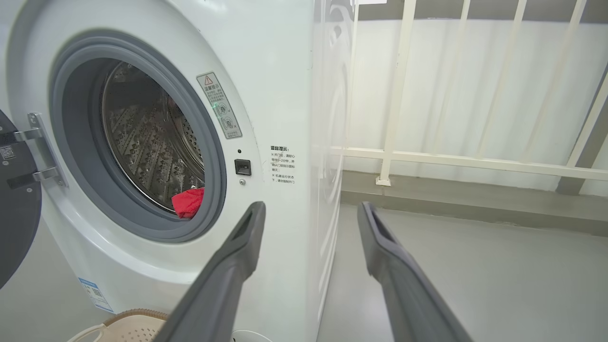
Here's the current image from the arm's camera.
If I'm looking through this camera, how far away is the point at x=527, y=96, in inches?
34.9
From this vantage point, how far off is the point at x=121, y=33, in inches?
11.0
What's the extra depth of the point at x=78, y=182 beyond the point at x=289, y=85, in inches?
7.1
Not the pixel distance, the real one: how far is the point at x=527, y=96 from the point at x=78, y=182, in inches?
56.6
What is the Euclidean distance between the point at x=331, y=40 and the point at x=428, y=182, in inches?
40.8
